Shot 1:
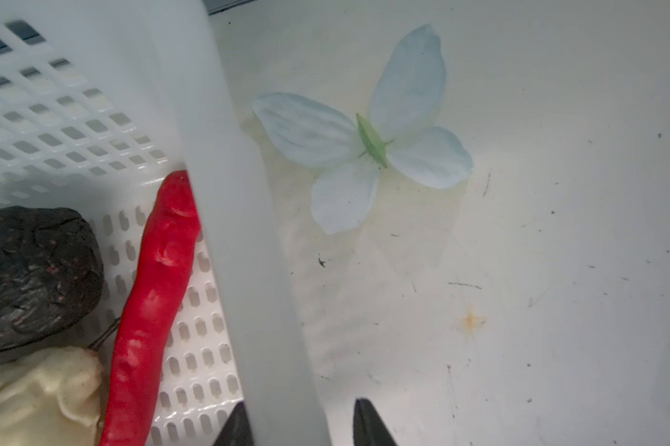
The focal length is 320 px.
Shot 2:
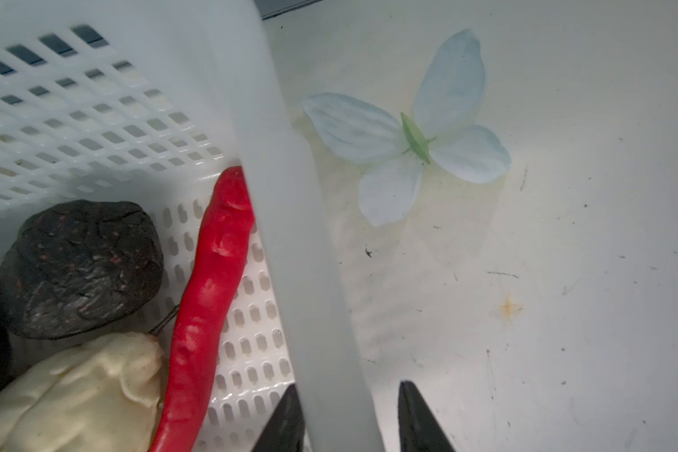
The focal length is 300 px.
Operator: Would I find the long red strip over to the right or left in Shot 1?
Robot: left
